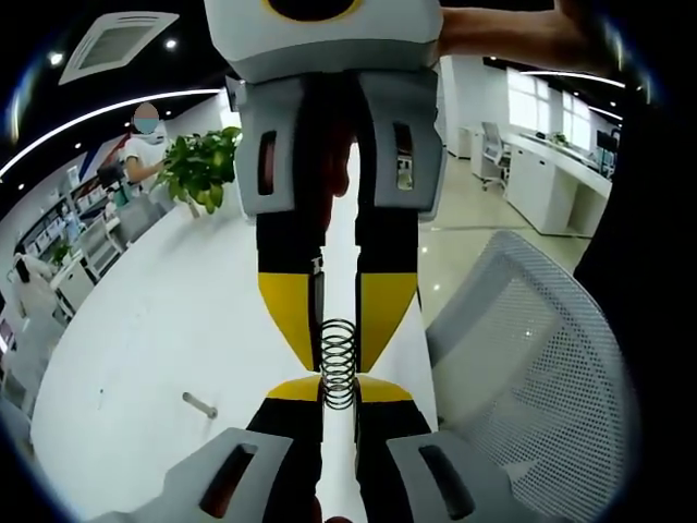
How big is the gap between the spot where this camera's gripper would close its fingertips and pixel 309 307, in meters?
0.06

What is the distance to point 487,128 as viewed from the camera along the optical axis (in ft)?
6.59

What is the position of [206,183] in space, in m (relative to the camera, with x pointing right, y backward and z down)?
(-0.400, -0.555, -0.260)

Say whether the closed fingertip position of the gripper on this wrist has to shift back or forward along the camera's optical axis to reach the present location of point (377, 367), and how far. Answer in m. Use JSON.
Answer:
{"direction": "forward", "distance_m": 0.140}

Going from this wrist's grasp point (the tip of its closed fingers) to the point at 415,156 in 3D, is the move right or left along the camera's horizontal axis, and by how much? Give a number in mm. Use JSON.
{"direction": "right", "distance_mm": 23}

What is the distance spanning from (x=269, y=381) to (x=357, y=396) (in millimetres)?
213

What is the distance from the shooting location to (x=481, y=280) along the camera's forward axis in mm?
212

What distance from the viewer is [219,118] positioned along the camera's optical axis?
4123mm

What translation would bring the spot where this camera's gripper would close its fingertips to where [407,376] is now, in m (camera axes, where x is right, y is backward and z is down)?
(0.072, -0.125, 0.062)

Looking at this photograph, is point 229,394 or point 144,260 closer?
point 229,394

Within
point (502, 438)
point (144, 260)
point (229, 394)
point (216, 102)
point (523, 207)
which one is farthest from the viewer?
point (216, 102)

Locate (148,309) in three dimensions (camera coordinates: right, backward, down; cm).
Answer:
(-45.3, -39.1, 8.8)

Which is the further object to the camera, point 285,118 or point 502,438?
point 502,438

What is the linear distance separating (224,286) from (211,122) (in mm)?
6050

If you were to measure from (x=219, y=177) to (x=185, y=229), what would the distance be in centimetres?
30.6

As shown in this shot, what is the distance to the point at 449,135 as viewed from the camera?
12.584 feet

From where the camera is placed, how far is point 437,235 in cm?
189.8

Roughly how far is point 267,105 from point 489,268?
0.23 metres

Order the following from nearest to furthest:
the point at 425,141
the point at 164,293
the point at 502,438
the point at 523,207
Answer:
the point at 425,141
the point at 502,438
the point at 164,293
the point at 523,207

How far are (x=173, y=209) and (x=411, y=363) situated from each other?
1.42 metres

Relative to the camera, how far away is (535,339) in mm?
151

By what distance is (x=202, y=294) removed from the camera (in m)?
0.41

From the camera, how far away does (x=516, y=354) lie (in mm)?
170

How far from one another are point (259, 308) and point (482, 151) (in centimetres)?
329.7

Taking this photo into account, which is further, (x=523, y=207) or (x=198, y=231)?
(x=523, y=207)

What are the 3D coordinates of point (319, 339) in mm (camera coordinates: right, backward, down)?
(-10, -92, 28)

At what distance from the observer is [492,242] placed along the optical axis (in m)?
0.19
